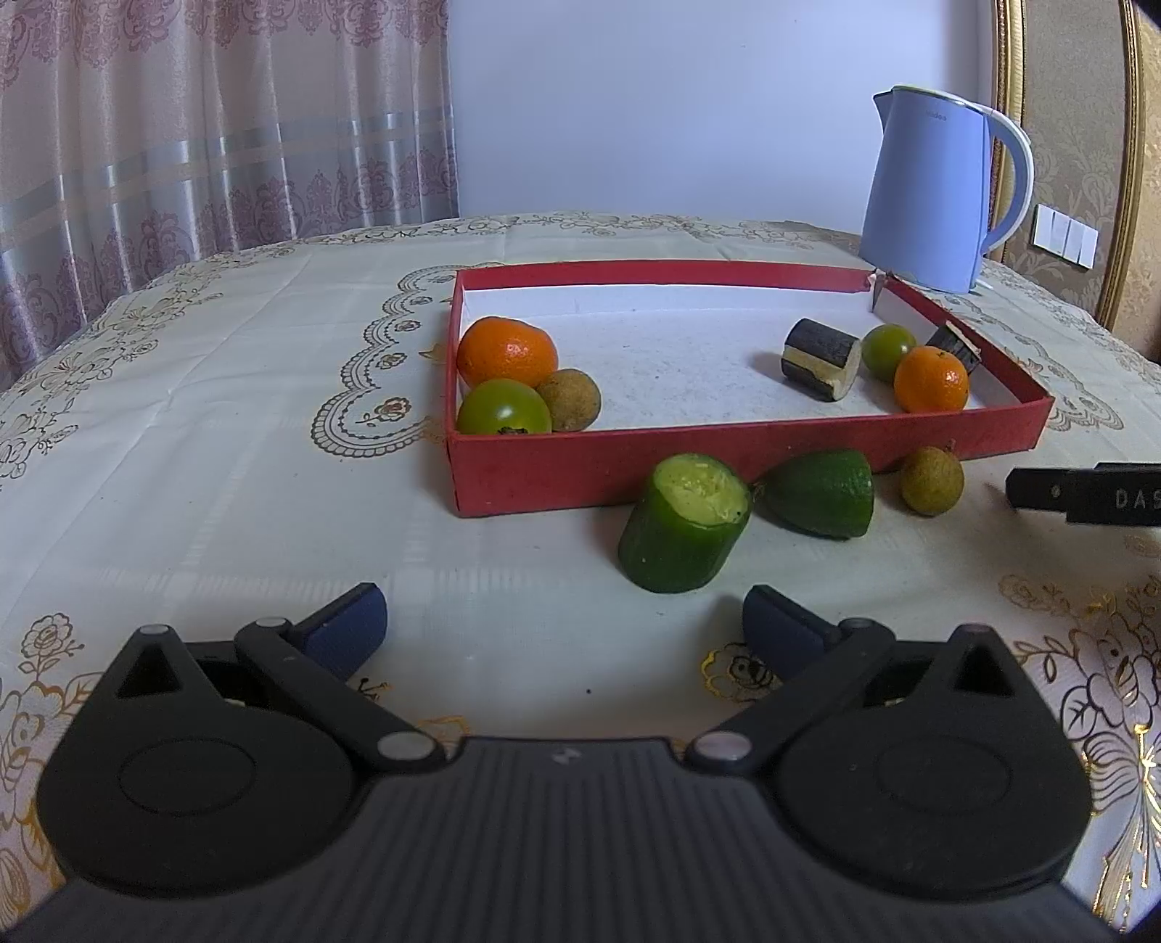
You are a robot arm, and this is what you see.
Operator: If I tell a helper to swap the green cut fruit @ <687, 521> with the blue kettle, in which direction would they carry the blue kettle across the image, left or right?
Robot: left
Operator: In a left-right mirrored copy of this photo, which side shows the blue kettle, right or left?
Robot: left
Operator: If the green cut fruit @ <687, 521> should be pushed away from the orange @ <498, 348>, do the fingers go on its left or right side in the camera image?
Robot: left
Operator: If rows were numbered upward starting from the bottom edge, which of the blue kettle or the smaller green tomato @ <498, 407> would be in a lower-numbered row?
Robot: the smaller green tomato
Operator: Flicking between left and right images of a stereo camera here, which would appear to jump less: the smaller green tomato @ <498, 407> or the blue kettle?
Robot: the blue kettle
